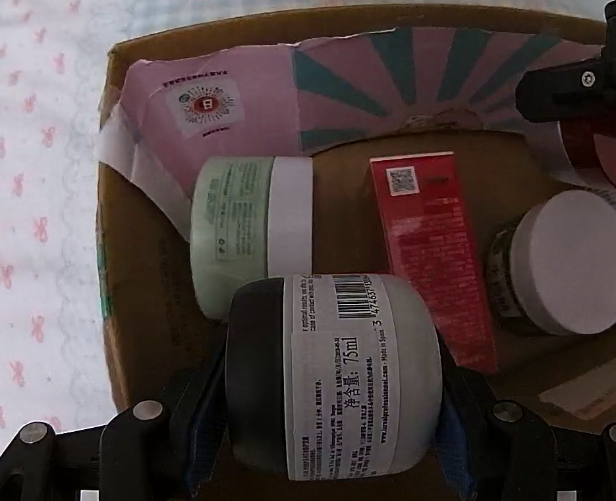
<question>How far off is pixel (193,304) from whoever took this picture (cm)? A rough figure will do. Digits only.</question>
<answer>15</answer>
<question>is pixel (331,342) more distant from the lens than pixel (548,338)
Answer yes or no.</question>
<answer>no</answer>
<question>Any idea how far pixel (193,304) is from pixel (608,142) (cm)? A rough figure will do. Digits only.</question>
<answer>16</answer>
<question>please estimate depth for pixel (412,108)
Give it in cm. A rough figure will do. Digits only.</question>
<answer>18</answer>
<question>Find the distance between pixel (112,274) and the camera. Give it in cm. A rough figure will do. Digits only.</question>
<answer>11</answer>
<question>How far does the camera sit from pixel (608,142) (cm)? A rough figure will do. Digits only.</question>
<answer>10</answer>
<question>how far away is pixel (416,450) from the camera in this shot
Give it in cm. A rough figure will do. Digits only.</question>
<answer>9</answer>
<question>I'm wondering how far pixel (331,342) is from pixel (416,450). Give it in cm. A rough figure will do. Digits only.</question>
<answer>4</answer>
